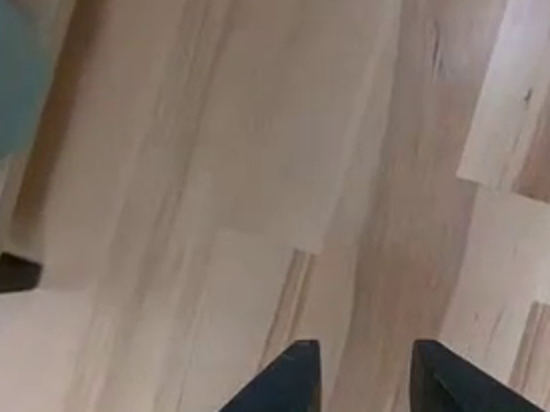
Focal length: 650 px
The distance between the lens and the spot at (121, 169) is 29 cm.
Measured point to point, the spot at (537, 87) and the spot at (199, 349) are 18 cm apart.
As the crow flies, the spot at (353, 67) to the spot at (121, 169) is 11 cm.
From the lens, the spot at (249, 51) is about 28 cm away.
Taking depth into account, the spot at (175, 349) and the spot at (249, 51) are 13 cm apart.
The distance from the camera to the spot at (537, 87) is 26 cm.
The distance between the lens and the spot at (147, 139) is 29 cm.
